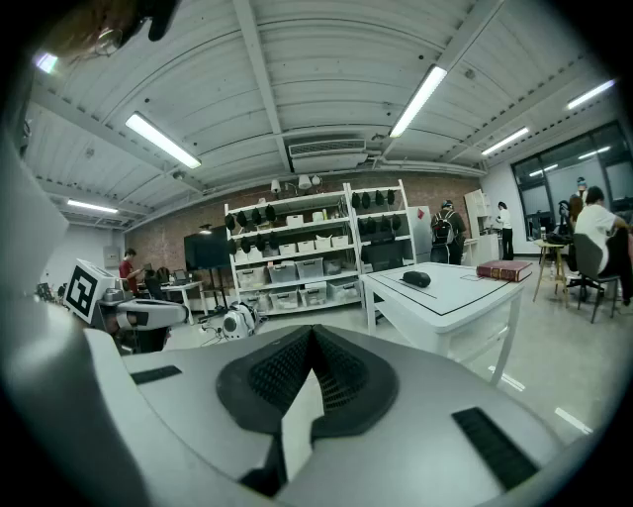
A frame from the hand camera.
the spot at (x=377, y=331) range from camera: 1.55m
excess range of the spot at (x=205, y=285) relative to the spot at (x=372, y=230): 0.53m
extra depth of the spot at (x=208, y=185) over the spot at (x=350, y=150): 0.65m
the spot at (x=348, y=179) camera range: 2.92m
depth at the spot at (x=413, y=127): 1.90m
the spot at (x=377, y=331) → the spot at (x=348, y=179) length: 2.81m
